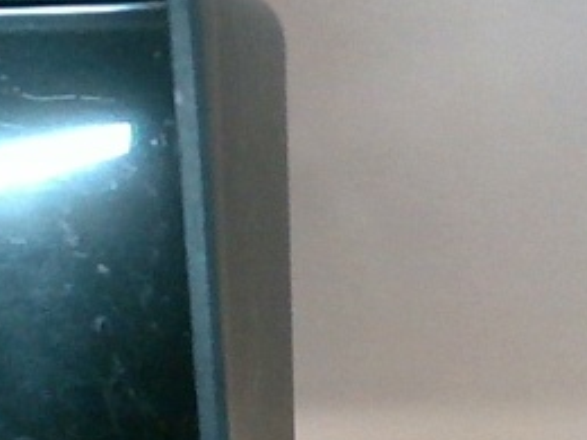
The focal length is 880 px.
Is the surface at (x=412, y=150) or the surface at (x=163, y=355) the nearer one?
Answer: surface at (x=163, y=355)
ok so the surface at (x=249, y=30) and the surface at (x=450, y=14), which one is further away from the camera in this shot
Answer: surface at (x=450, y=14)
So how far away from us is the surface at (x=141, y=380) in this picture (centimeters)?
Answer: 22.3
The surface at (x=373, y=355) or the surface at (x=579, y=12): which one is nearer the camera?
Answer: surface at (x=579, y=12)
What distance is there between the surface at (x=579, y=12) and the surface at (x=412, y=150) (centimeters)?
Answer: 9.3
